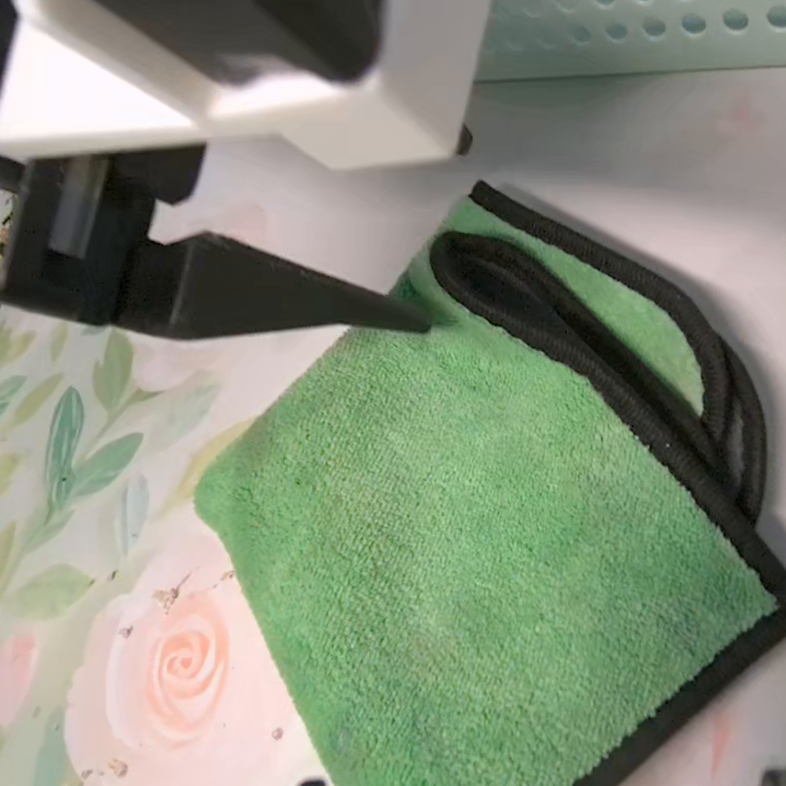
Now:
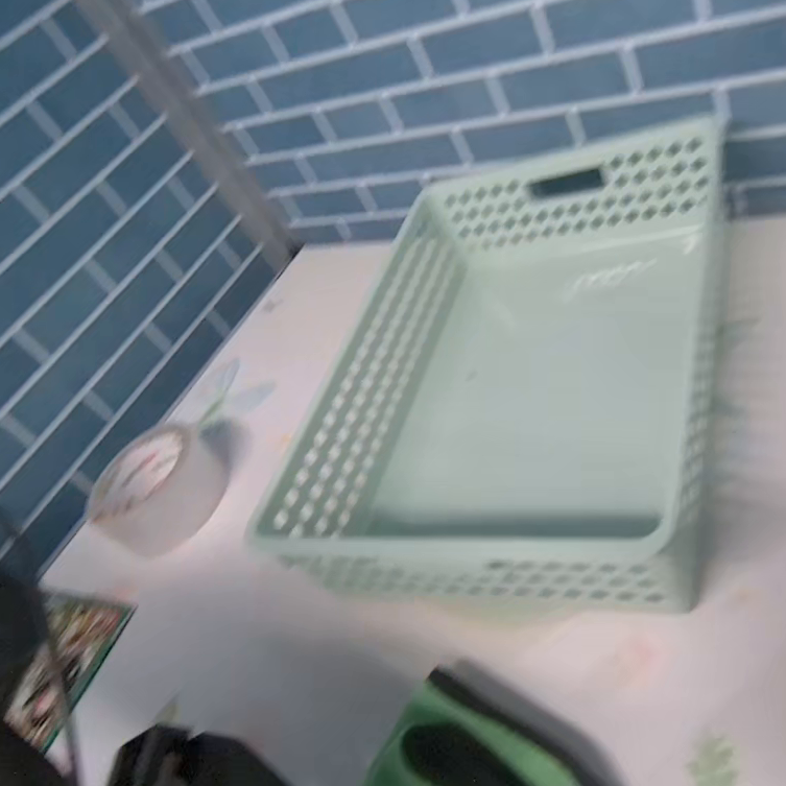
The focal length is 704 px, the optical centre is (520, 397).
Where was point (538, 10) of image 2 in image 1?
out of view
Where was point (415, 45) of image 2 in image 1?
out of view
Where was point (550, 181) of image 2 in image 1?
out of view
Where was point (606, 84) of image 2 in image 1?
out of view
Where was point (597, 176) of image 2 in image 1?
out of view
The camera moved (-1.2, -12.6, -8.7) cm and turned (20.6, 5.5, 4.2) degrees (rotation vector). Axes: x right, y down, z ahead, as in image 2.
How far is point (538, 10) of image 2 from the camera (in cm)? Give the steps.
Same point in image 1: out of view, so can't triangulate
Estimated depth ≈ 52.5 cm
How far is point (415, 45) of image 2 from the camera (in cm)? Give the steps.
Same point in image 1: out of view, so can't triangulate
Estimated depth ≈ 58.6 cm
